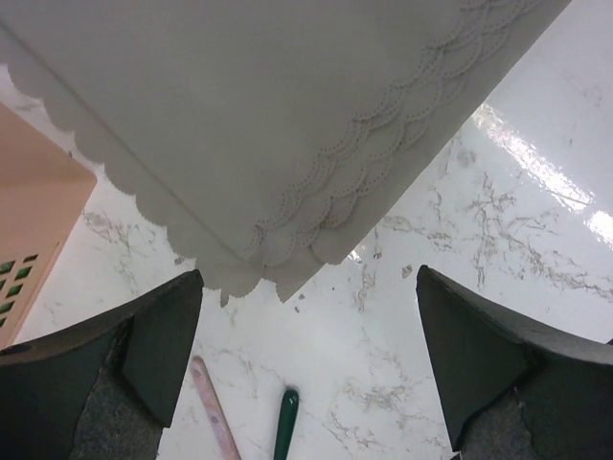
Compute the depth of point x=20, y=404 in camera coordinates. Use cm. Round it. 6
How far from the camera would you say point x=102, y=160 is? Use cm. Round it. 32
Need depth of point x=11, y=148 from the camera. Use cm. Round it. 28
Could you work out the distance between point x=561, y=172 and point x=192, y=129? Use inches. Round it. 11
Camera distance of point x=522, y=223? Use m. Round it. 0.27
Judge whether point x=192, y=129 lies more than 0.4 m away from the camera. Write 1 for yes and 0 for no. 0
